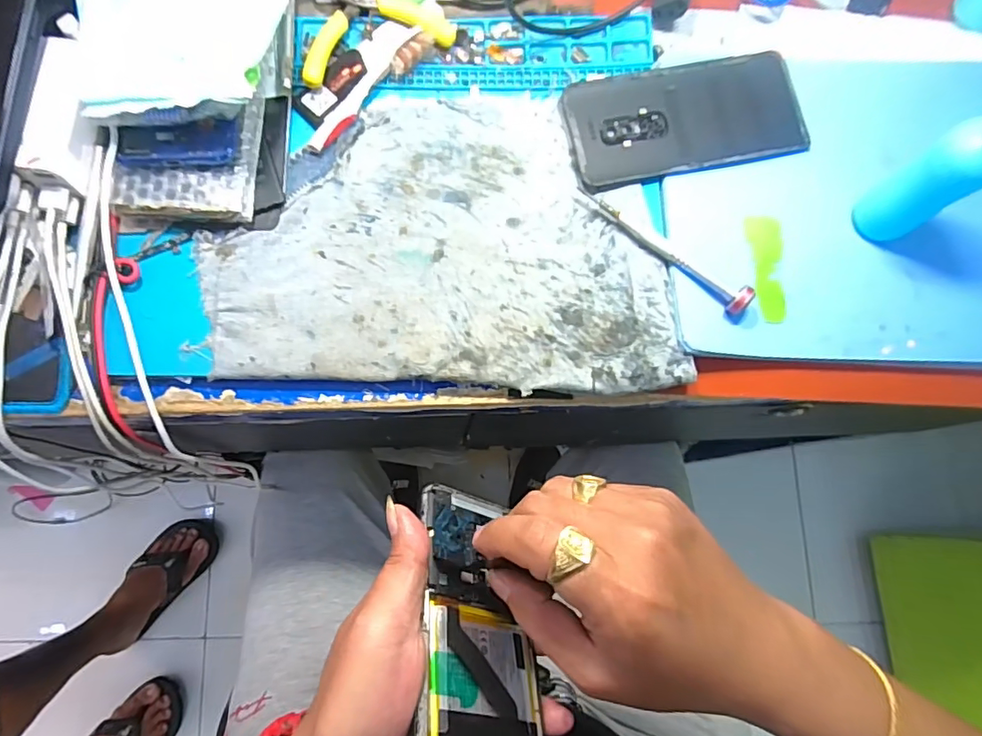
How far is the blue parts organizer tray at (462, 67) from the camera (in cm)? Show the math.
Endpoints: (293, 58), (655, 54)
True span ~ 24.0 cm
Span in pixels = sqrt((655 - 293)**2 + (58 - 54)**2) = 362 px
Focal length ~ 530 px
Distance = focal length * true span / span in pixels = 530 * 24.0 / 362 = 35.1 cm
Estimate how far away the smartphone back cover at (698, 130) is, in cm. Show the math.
Endpoints: (569, 142), (796, 95)
True span ~ 15.0 cm
Span in pixels = sqrt((796 - 569)**2 + (142 - 95)**2) = 232 px
Distance = focal length * true span / span in pixels = 530 * 15.0 / 232 = 34.3 cm
